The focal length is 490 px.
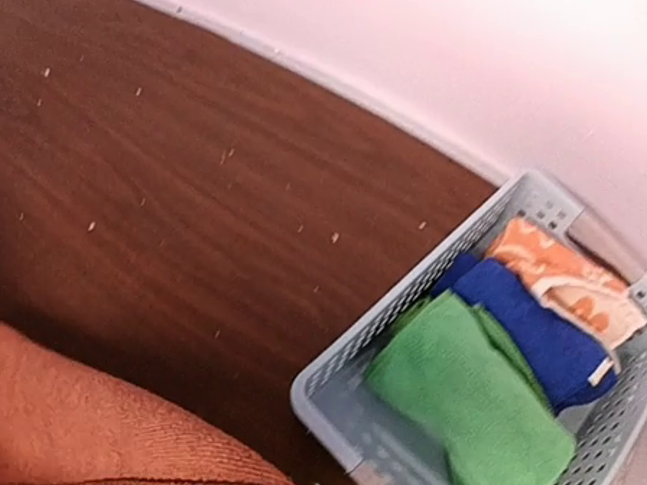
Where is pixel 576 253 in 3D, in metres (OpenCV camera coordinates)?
(0.219, 0.008, 0.386)

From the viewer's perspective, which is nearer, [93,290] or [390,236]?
[93,290]

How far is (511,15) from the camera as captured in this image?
15.26 inches

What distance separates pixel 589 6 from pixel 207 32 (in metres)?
0.444

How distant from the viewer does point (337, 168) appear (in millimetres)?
483

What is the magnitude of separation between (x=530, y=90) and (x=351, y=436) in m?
0.354

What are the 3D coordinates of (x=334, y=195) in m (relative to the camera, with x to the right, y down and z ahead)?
(0.010, -0.045, 0.467)

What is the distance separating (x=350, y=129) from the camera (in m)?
0.512

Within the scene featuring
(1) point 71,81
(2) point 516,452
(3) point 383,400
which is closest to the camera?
(2) point 516,452

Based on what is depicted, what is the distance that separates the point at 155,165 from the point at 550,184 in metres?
0.373

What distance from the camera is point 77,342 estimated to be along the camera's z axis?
364 mm

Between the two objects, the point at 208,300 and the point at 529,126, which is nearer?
the point at 208,300

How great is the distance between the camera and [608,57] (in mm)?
358

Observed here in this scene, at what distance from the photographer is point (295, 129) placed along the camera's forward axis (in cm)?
50.4

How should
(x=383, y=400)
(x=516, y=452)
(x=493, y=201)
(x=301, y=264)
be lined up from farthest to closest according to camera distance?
(x=301, y=264) → (x=493, y=201) → (x=383, y=400) → (x=516, y=452)

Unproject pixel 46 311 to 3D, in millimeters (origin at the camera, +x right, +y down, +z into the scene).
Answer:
(-238, 58, 373)

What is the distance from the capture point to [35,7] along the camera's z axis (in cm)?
58.4

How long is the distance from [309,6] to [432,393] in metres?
0.424

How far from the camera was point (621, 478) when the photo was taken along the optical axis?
1.231 ft

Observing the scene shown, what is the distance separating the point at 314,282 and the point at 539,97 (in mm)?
280

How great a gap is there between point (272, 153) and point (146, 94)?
16.8cm

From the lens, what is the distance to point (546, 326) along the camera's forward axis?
0.352 metres

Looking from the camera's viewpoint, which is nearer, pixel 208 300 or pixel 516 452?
pixel 516 452
